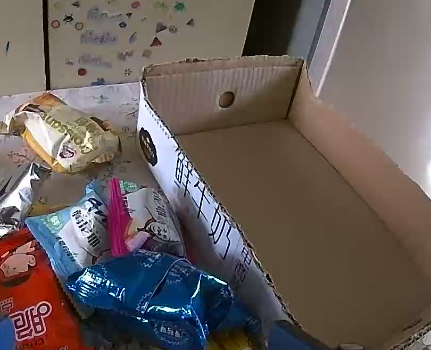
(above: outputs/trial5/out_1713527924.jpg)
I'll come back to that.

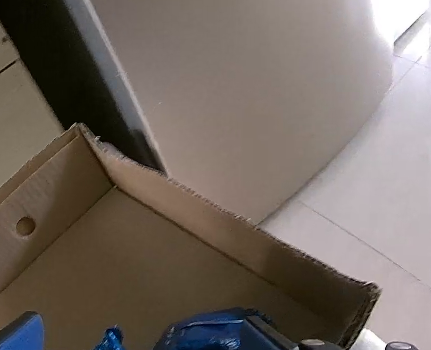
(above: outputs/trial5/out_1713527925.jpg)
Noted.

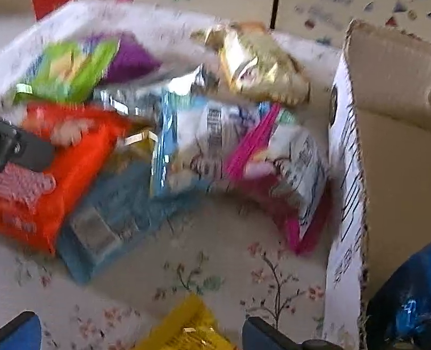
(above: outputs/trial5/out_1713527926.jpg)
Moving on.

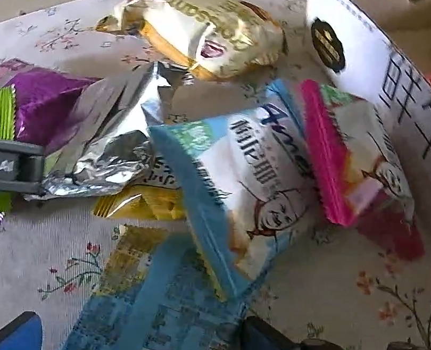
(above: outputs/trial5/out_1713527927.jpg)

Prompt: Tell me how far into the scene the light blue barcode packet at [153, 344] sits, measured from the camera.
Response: Roughly 14.0 cm from the viewpoint.

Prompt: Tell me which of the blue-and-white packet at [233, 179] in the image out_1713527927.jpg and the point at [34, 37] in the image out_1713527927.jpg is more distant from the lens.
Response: I'd go with the point at [34, 37] in the image out_1713527927.jpg.

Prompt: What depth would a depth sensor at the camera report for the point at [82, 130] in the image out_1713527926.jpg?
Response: 24.1 cm, roughly.

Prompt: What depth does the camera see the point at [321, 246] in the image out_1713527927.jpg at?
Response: Its depth is about 17.8 cm.

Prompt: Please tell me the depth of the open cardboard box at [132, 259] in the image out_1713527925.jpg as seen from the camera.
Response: 32.8 cm or so.

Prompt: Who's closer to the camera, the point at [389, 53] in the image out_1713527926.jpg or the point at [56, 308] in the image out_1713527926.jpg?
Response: The point at [56, 308] in the image out_1713527926.jpg, it seems.

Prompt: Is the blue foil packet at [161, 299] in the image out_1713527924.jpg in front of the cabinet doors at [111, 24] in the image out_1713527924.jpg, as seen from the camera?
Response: Yes.

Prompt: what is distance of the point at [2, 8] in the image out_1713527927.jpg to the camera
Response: It's about 32.5 cm away.

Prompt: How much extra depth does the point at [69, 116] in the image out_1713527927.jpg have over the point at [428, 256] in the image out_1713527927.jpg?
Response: Just about 3.0 cm.

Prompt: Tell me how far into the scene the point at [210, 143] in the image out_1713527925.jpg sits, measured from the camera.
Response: About 51.7 cm from the camera.

